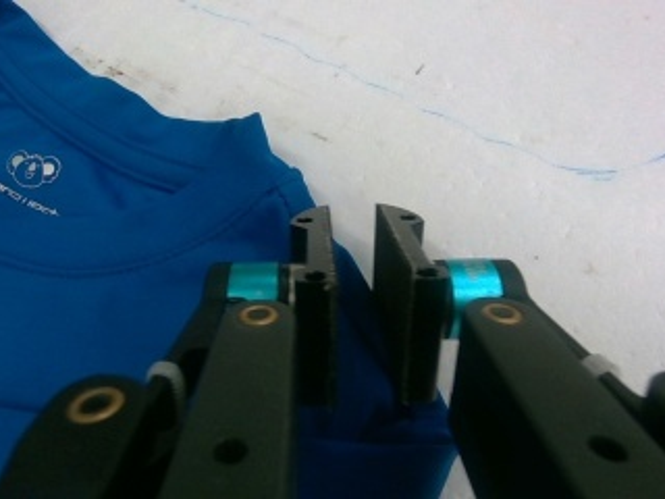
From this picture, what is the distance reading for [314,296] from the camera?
0.076 m

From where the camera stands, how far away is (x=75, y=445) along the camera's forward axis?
0.049m

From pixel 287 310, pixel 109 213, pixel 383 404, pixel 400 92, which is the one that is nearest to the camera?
pixel 287 310

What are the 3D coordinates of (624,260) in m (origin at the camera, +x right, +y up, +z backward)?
(0.071, -0.003, -0.114)

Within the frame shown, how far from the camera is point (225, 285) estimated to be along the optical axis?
82mm

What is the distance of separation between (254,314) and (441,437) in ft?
0.150

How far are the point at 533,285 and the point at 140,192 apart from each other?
0.341 ft

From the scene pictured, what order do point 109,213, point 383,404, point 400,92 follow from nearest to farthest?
point 383,404, point 109,213, point 400,92

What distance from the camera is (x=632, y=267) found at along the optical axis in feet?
0.372

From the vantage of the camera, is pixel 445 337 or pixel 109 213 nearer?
pixel 445 337

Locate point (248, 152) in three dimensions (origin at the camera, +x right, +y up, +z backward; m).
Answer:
(-0.021, 0.024, -0.111)

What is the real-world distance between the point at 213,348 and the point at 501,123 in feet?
0.356

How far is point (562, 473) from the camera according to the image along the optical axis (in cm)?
4.6

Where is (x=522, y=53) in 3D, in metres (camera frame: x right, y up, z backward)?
(0.059, 0.061, -0.144)

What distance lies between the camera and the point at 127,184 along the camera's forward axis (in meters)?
0.121

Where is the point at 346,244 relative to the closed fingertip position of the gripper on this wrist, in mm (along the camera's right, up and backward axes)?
(1, 10, -1)

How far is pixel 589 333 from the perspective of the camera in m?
0.107

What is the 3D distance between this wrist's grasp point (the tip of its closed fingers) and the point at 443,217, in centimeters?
3.3

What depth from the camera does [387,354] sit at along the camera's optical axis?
0.310ft

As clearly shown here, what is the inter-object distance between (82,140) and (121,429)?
0.343 feet

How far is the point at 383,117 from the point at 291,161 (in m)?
0.030

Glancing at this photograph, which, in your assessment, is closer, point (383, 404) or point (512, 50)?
point (383, 404)

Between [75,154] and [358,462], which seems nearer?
[358,462]

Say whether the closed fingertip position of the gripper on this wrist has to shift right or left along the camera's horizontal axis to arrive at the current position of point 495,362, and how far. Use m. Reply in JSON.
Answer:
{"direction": "right", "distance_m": 0.020}

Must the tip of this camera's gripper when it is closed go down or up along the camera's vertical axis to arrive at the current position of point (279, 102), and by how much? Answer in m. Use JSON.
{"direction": "up", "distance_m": 0.054}

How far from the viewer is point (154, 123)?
0.129 metres

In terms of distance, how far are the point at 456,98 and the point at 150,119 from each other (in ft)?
0.298
